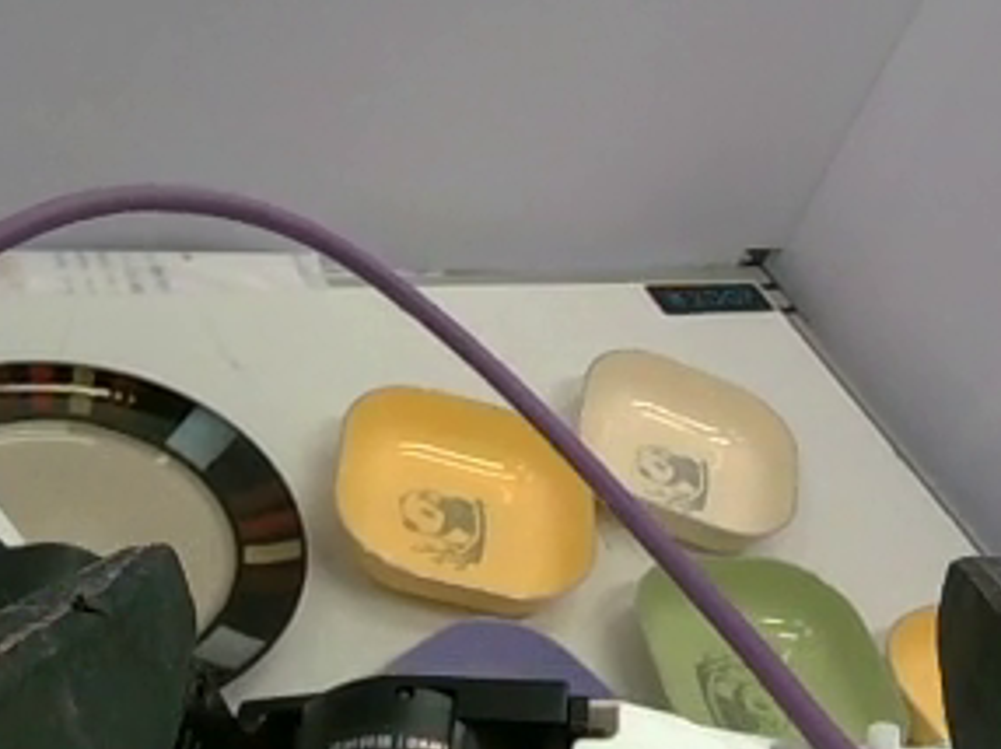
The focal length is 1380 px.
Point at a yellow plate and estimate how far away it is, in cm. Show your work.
Location: (460, 505)
Edge pixels: (336, 473), (591, 532)
Size in the image = √((591 - 336)² + (532 - 473)²) = 262 px
Real size ≈ 14.3 cm
Depth = focal length · real size / size in the image = 1380 · 14.3 / 262 = 75.3 cm
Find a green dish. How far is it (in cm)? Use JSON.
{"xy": [785, 600], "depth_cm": 78.5}
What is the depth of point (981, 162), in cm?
97.1
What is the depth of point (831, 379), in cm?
102.2
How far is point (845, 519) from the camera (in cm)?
90.0
